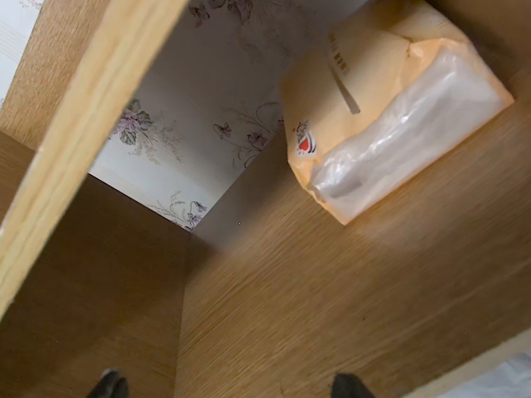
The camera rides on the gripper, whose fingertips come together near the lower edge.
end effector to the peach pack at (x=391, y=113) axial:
0.10 m
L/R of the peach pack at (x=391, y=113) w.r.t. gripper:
right
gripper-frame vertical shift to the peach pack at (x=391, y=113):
up 0.04 m
